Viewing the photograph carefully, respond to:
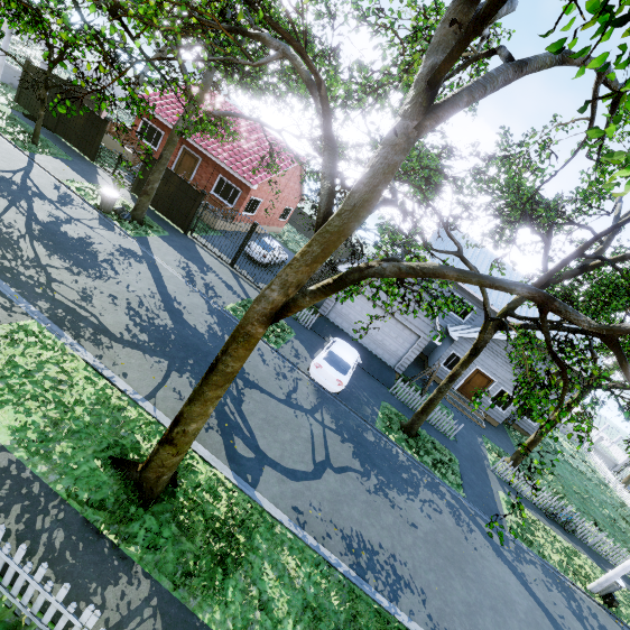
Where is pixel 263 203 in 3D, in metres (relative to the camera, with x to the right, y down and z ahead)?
(-3.88, -8.50, 27.79)

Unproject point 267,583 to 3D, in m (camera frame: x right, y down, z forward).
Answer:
(-0.95, 5.41, 7.08)

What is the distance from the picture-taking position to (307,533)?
8761 millimetres

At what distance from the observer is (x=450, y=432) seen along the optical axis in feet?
60.5

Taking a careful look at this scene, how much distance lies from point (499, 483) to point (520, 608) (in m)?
7.12

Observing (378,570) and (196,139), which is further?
(196,139)

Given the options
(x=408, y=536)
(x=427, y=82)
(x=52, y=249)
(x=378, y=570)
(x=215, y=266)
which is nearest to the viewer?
(x=427, y=82)

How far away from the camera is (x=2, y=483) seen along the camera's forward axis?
234 inches

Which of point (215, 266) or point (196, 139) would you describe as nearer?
point (215, 266)

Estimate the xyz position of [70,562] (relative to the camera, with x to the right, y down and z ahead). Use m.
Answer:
(-3.84, 3.89, 5.57)

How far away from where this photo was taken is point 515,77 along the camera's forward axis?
513 centimetres

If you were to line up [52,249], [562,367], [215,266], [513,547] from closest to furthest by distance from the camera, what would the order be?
[562,367] < [52,249] < [513,547] < [215,266]

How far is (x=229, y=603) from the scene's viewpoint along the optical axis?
637 cm

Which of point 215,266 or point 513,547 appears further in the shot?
point 215,266

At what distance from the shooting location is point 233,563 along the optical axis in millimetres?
7028

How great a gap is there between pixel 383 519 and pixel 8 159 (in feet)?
67.5

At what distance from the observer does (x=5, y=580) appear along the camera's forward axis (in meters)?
4.72

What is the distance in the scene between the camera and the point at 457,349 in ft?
79.3

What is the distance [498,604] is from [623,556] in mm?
12305

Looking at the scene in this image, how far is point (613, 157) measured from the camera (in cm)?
269

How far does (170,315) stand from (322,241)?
381 inches

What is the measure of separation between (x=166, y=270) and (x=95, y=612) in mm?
13341

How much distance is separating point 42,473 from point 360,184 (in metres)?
7.32
